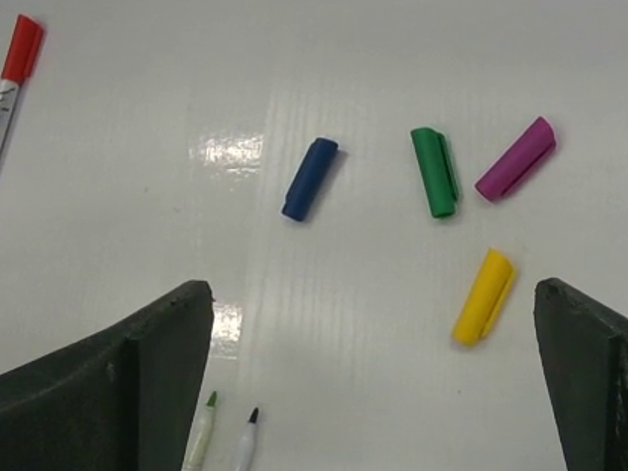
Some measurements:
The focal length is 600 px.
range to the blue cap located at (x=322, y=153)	28 cm
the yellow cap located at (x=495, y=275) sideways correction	5 cm right
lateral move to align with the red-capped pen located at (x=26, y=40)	21 cm left
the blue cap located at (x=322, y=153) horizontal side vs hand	left
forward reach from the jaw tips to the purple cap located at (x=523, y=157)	10 cm
